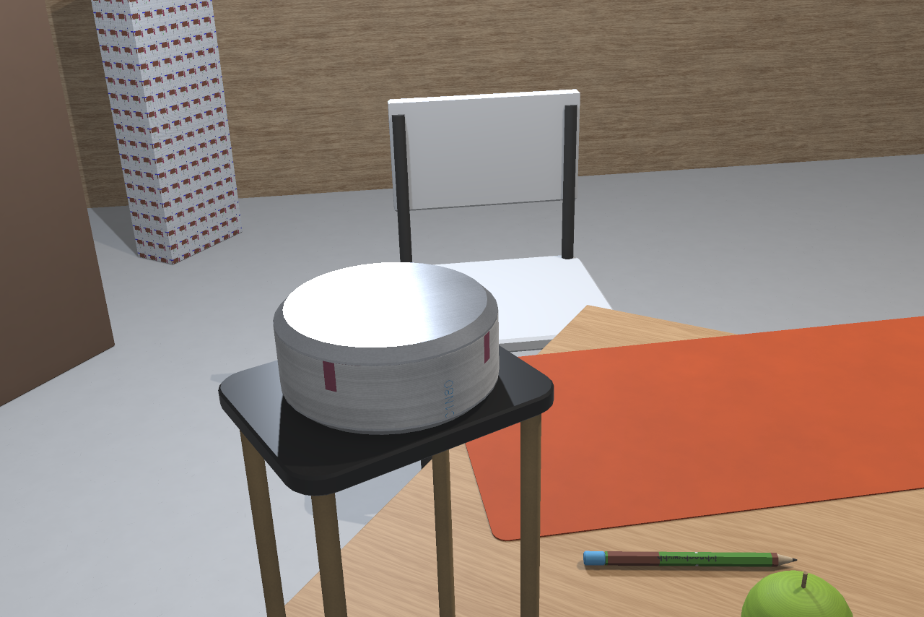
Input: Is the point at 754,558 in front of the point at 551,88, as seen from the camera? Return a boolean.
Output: true
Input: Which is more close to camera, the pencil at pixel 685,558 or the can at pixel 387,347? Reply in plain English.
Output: The can is closer to the camera.
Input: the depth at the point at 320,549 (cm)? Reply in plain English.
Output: I'd say 33.2 cm.
